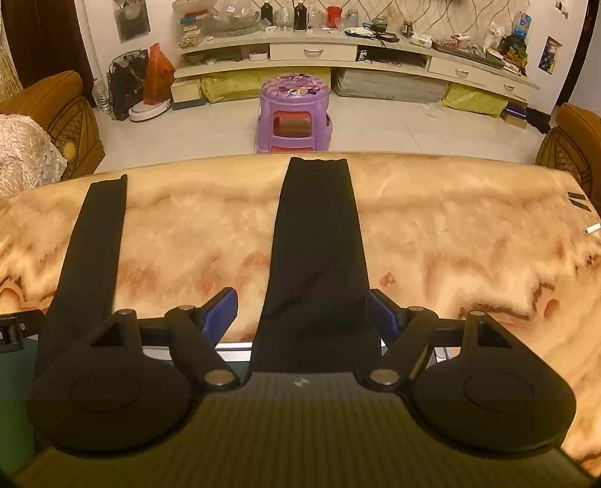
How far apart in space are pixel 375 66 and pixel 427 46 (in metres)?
0.336

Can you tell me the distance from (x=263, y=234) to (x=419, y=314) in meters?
0.230

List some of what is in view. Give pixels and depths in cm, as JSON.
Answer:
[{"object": "marble table", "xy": [469, 244], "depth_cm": 29.5}, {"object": "purple stool", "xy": [293, 116], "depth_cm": 94.2}, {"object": "low cabinet", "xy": [375, 60], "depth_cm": 127.5}]

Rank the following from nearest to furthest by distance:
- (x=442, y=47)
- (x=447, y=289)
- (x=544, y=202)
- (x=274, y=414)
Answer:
(x=274, y=414), (x=447, y=289), (x=544, y=202), (x=442, y=47)

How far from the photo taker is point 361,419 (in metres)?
0.046

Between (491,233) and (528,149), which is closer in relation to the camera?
(491,233)

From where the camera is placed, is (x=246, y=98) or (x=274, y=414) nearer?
(x=274, y=414)

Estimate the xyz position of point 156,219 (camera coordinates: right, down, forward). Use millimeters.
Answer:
(-186, -23, 312)

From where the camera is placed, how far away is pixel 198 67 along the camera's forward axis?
1.297 metres

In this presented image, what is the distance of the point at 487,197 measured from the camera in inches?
13.60

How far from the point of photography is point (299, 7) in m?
1.179

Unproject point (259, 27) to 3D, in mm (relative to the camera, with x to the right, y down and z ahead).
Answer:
(-263, -1188, 1240)

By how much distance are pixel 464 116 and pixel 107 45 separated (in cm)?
246.5

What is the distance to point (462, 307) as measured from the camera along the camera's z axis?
9.75 inches

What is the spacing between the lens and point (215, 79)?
53.25 inches

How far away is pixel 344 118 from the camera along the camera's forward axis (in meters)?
1.302

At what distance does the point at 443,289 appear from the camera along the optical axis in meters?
0.261

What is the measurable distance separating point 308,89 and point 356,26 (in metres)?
0.818
